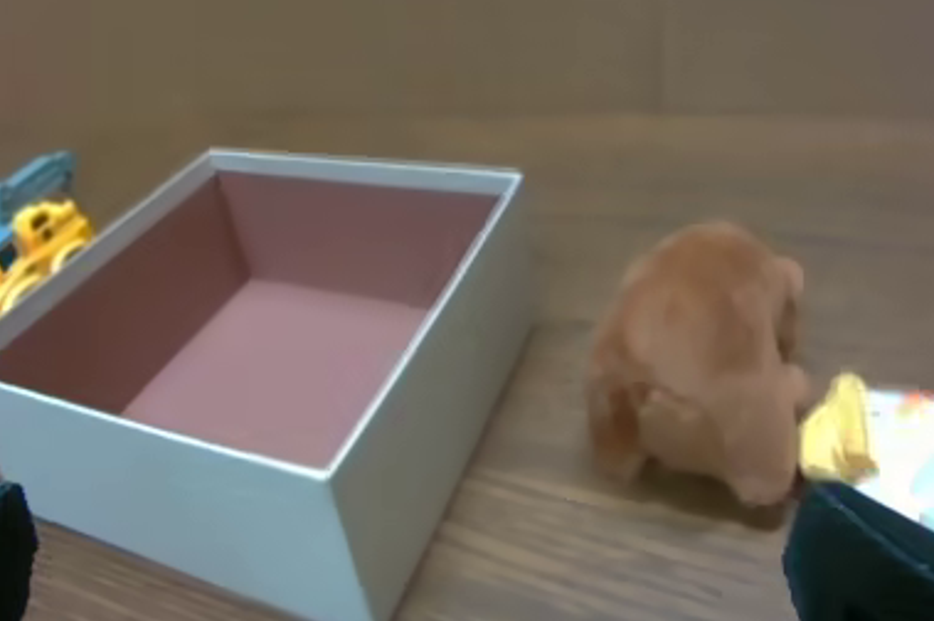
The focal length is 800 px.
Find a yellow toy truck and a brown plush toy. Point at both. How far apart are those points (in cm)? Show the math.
Yellow toy truck: at (16, 245), depth ≈ 48.1 cm
Brown plush toy: at (698, 397), depth ≈ 29.1 cm
Difference in the image plane ≈ 34.5 cm
Depth difference = 48.1 - 29.1 = 19.0 cm
Straight-line distance = sqrt(difference in the image plane^2 + depth difference^2) = sqrt(34.5^2 + 19.0^2) = 39.4 cm
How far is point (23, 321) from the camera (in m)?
0.360
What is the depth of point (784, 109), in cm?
58.4
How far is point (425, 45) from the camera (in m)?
0.669
